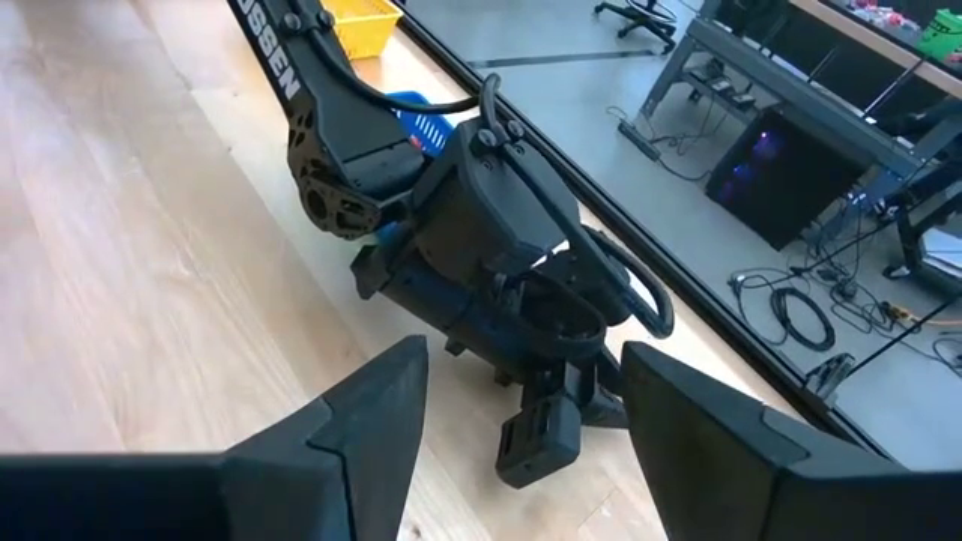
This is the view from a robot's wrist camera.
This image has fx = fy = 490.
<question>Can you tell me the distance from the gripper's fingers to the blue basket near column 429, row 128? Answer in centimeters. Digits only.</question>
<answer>39.3</answer>
